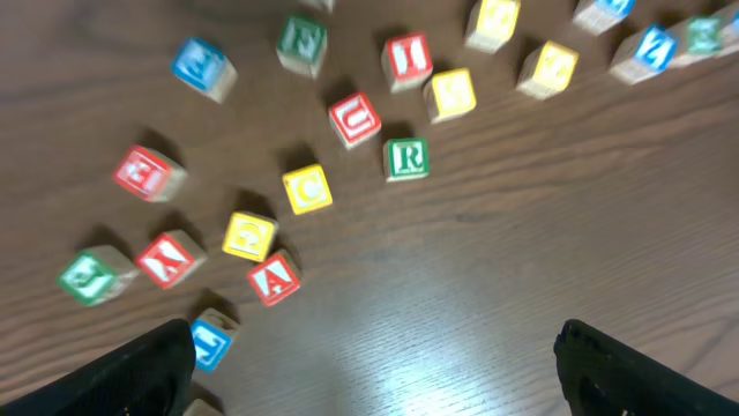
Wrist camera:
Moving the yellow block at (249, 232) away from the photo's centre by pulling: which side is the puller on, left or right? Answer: left
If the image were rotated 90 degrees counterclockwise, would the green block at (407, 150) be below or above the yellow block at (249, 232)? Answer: above
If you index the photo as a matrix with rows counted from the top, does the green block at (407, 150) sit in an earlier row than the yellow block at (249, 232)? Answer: yes
